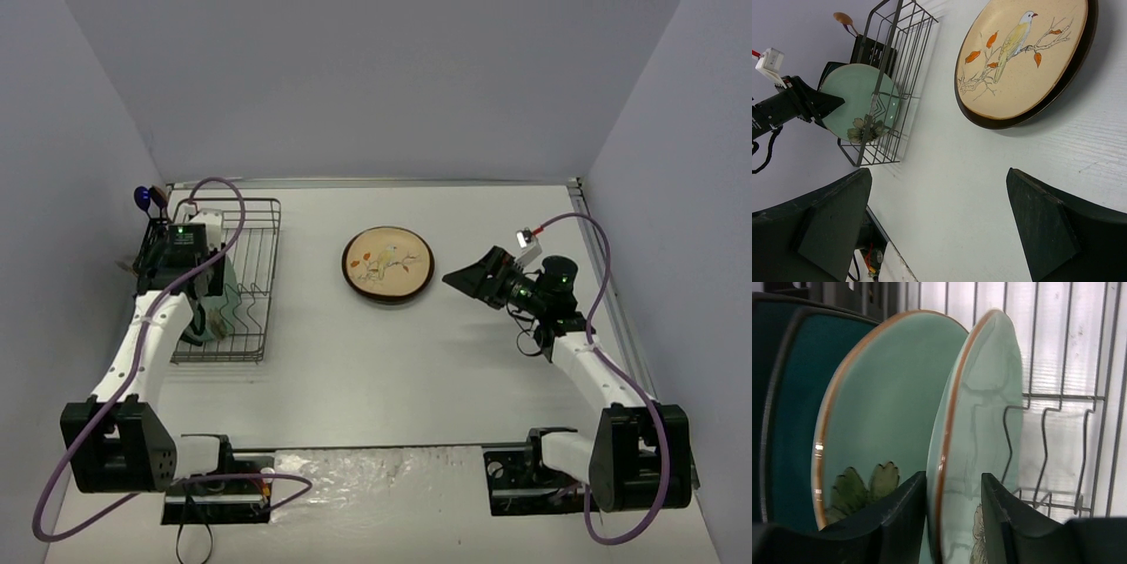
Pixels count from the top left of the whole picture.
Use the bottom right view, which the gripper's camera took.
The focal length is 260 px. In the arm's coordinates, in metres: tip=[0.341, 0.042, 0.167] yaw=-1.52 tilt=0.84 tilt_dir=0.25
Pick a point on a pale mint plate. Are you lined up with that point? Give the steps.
Pale mint plate: pixel (880, 430)
Where the gripper would land, going straight down: (955, 477)
Gap right in the image ≈ -0.045 m
Gap up in the image ≈ 0.026 m
Image right, in the arm's axes = (cos(yaw), sin(yaw)) = (cos(-1.52), sin(-1.52)) = (0.051, -0.999)
Image up, in the arm's axes = (-sin(yaw), cos(yaw)) = (0.999, 0.051)
Move = gap right · image right + gap up · image up = -0.045 · (0.051, -0.999) + 0.026 · (0.999, 0.051) = (0.024, 0.046) m
Goal = tip + move = (0.341, 0.042) + (0.024, 0.046) = (0.365, 0.088) m
Length of the move = √(0.024² + 0.046²) = 0.052 m
Lined up (within 0.02 m)? 0.052 ≥ 0.02, so no
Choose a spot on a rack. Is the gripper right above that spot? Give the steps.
Rack: pixel (1068, 416)
Where the gripper would land, going straight down: (955, 477)
Gap right in the image ≈ 0.082 m
Gap up in the image ≈ 0.042 m
Image right, in the arm's axes = (cos(yaw), sin(yaw)) = (cos(-1.52), sin(-1.52)) = (0.051, -0.999)
Image up, in the arm's axes = (-sin(yaw), cos(yaw)) = (0.999, 0.051)
Move = gap right · image right + gap up · image up = 0.082 · (0.051, -0.999) + 0.042 · (0.999, 0.051) = (0.046, -0.080) m
Goal = tip + move = (0.341, 0.042) + (0.046, -0.080) = (0.387, -0.038) m
Length of the move = √(0.046² + (-0.080)²) = 0.092 m
Lined up (within 0.02 m)? 0.092 ≥ 0.02, so no
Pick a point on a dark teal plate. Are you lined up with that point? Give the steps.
Dark teal plate: pixel (788, 416)
Where the gripper would land, going straight down: (955, 477)
Gap right in the image ≈ -0.076 m
Gap up in the image ≈ 0.033 m
Image right, in the arm's axes = (cos(yaw), sin(yaw)) = (cos(-1.52), sin(-1.52)) = (0.051, -0.999)
Image up, in the arm's axes = (-sin(yaw), cos(yaw)) = (0.999, 0.051)
Move = gap right · image right + gap up · image up = -0.076 · (0.051, -0.999) + 0.033 · (0.999, 0.051) = (0.029, 0.078) m
Goal = tip + move = (0.341, 0.042) + (0.029, 0.078) = (0.370, 0.120) m
Length of the move = √(0.029² + 0.078²) = 0.083 m
Lined up (within 0.02 m)? 0.083 ≥ 0.02, so no
